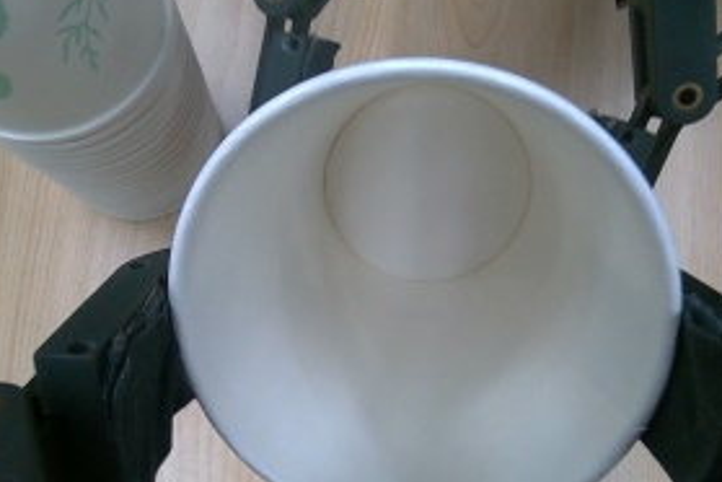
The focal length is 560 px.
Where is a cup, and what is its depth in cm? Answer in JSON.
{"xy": [428, 278], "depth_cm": 15.3}
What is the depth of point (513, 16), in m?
0.266
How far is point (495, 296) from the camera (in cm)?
13.1
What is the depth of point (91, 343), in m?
0.070
